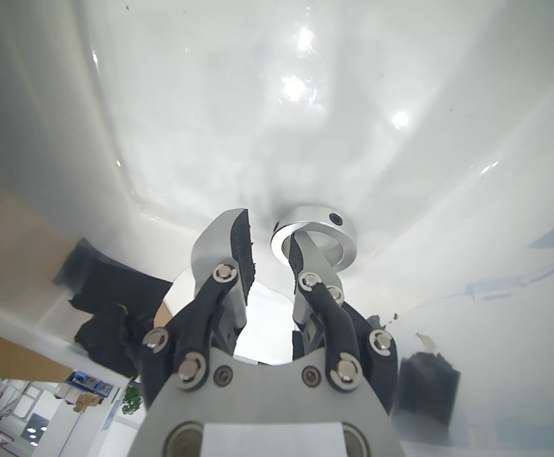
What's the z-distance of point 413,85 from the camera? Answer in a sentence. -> I'd say 6.8 cm.
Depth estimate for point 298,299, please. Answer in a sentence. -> Its depth is about 8.9 cm.
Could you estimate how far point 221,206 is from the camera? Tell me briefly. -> About 12.9 cm from the camera.
